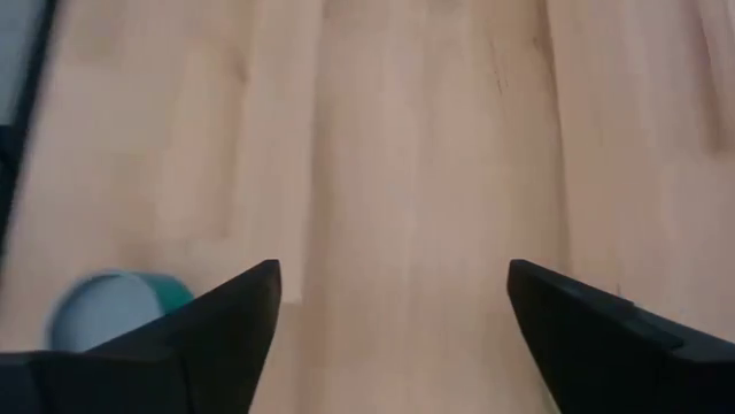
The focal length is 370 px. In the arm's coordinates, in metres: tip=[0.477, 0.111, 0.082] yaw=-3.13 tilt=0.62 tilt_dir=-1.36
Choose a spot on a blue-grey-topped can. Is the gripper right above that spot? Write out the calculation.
Blue-grey-topped can: pixel (109, 311)
Going straight down, the gripper lands at: (409, 285)
Offset right in the image ≈ -0.149 m
Offset up in the image ≈ -0.013 m
Image right, in the arm's axes = (cos(yaw), sin(yaw)) = (cos(-3.13), sin(-3.13)) = (-1.000, -0.012)
Image up, in the arm's axes = (-sin(yaw), cos(yaw)) = (0.012, -1.000)
Move = offset right · image right + offset up · image up = -0.149 · (-1.000, -0.012) + (-0.013) · (0.012, -1.000) = (0.149, 0.015) m
New position = tip + move = (0.477, 0.111) + (0.149, 0.015) = (0.626, 0.126) m
Distance to move = √(0.149² + 0.015²) = 0.150 m
Lined up (within 0.02 m)? 0.150 ≥ 0.02, so no
